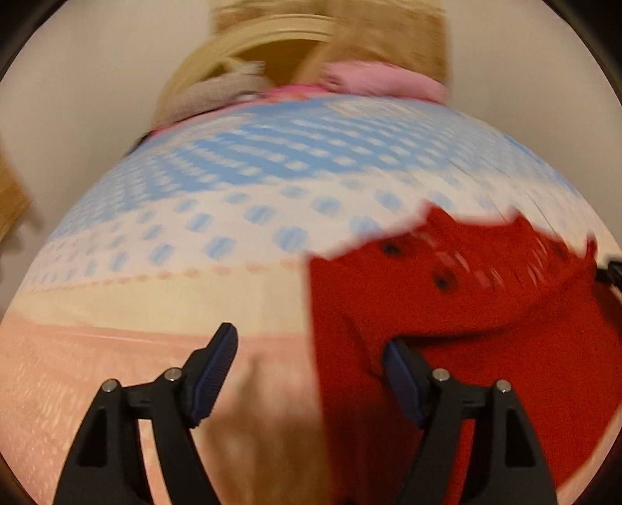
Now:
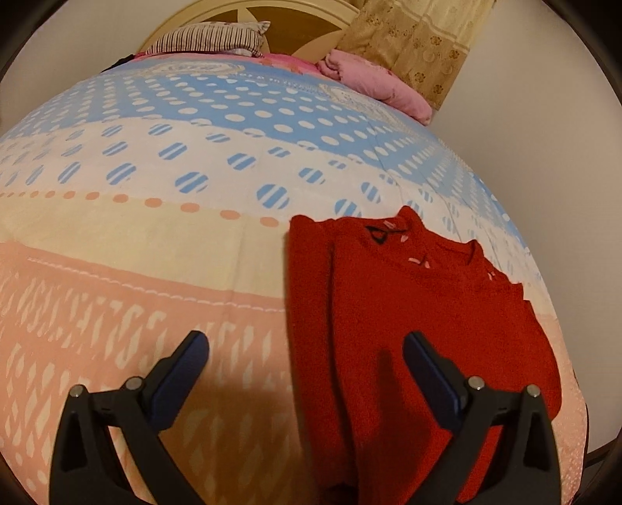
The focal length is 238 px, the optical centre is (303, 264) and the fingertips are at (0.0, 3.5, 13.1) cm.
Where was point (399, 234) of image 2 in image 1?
[422, 238]
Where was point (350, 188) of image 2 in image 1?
[368, 203]
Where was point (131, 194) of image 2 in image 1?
[172, 270]
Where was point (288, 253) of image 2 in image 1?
[309, 290]
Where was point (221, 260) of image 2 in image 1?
[251, 310]
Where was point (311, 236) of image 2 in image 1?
[327, 275]
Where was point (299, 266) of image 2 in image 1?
[317, 305]
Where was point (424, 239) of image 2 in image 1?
[452, 233]
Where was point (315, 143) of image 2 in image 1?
[328, 170]
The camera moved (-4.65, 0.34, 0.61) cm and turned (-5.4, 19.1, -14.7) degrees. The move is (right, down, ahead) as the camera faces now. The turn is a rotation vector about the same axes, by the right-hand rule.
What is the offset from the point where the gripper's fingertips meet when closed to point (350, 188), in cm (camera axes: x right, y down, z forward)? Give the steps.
In image 1: (368, 203)
Lens distortion: small
With the camera's turn undone = (368, 203) rotated by (5.4, -19.1, 14.7) degrees = (304, 190)
Shift in x = 304 - 350 = -46 px
Pixels from centre = 304 - 303 = 1 px
Depth = (focal length * move right - pixels from centre * move ahead) / shift = (238 * (-4.65) - 1 * 0.61) / (-46) = (-1106.7 - 0.61) / (-46) = -1107.31 / (-46) = 24.1 cm
Right of the camera ~ 4.9 cm
Down from the camera ~ -8.2 cm
From the fingertips = (right, down, depth) - fingertips = (4.9, -8.2, 24.1) - (0.0, 3.5, 13.1) = (4.9, -11.7, 11.0) cm
Between the fingers? no
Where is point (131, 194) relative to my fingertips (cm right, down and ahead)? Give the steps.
In image 1: (172, 270)
Lens distortion: too large to triangulate
Depth by eye ~ 14.9 cm
Right of the camera ~ -13.9 cm
Down from the camera ~ -5.7 cm
From the fingertips = (right, down, depth) - fingertips = (-13.9, -5.7, 14.9) - (0.0, 3.5, 13.1) = (-13.9, -9.2, 1.8) cm
Between the fingers? no
